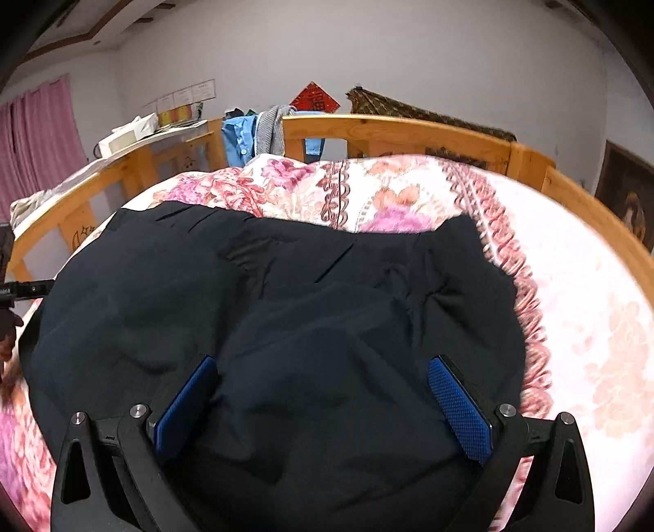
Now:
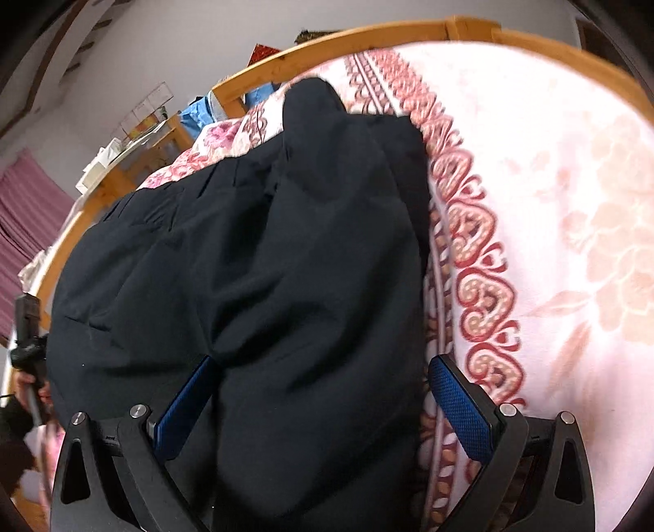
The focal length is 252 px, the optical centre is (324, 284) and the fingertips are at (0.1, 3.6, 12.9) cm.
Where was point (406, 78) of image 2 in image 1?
[502, 224]
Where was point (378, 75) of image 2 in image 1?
[479, 207]
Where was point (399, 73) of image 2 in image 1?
[496, 216]
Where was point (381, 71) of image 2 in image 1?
[481, 204]
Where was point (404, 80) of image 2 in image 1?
[500, 225]
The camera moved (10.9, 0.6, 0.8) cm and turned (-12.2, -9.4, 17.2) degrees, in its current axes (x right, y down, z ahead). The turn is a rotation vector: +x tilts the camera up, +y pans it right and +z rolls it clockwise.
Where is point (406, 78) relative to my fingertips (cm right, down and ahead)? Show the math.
Same point in image 1: (502, 224)
Lens distortion: too large to triangulate
Estimated depth ≈ 14.6 cm
Right of the camera ≈ 6.8 cm
Down from the camera ≈ -16.8 cm
Offset = (right, down, depth) - fingertips = (6.8, -16.8, 14.6) - (0.1, 3.6, 12.9) = (6.7, -20.4, 1.7) cm
Between the fingers? no
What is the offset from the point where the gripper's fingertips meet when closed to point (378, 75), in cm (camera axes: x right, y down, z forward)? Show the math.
Same point in image 1: (479, 207)
Lens distortion: too large to triangulate
Estimated depth ≈ 16.6 cm
Right of the camera ≈ 4.9 cm
Down from the camera ≈ -19.0 cm
Offset = (right, down, depth) - fingertips = (4.9, -19.0, 16.6) - (0.1, 3.6, 12.9) = (4.8, -22.6, 3.7) cm
Between the fingers? no
